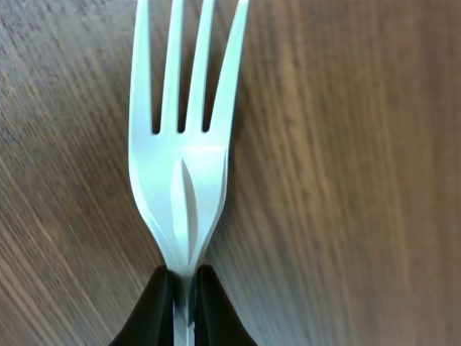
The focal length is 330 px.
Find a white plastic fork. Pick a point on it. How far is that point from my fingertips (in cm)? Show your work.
Where the fingertips would meet: at (184, 281), depth ≈ 9.5 cm
White plastic fork: at (177, 159), depth ≈ 8.7 cm
Forward = object depth - fingertip depth = 8.7 - 9.5 = -0.8 cm
Right of the fingertips ≈ -0.2 cm
Down from the fingertips ≈ -3.5 cm
Distance = √(forward² + right² + down²) = √((-0.8)² + (-0.2)² + (-3.5)²) = 3.6 cm
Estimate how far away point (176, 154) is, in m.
0.09
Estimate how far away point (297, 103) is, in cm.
9.4
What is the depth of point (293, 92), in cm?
9.2
